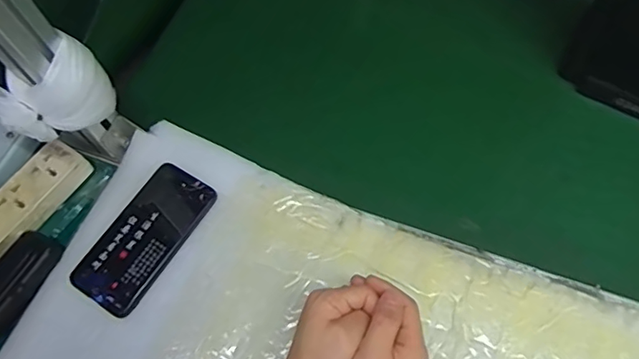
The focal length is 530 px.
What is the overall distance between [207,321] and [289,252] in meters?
0.104

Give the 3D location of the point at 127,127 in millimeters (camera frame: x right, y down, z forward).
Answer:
(-218, -59, 601)

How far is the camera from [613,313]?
49.1cm

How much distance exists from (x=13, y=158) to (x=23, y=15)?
0.743ft

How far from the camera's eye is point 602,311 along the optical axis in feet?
1.614

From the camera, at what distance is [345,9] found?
0.758 metres

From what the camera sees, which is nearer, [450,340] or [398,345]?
[398,345]

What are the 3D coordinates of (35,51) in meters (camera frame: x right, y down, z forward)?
(-0.250, -0.112, 0.465)

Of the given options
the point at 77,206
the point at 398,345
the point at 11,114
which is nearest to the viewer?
the point at 398,345

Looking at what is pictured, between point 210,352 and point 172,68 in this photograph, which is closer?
point 210,352

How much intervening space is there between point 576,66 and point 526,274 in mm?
251

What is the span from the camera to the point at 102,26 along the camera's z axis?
72.1 cm

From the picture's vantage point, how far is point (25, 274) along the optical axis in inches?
21.30

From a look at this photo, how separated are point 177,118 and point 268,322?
327 mm

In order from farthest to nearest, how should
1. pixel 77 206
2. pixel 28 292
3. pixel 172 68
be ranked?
pixel 172 68 → pixel 77 206 → pixel 28 292

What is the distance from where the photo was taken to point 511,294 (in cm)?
50.3

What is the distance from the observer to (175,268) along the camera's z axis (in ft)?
1.814

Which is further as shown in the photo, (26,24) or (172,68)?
(172,68)

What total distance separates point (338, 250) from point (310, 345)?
133 mm

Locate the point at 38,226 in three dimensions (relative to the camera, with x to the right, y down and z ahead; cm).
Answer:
(-30.5, 5.0, 57.8)

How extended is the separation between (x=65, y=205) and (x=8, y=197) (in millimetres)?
57

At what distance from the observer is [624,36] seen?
52.6 centimetres

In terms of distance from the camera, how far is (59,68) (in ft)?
1.562
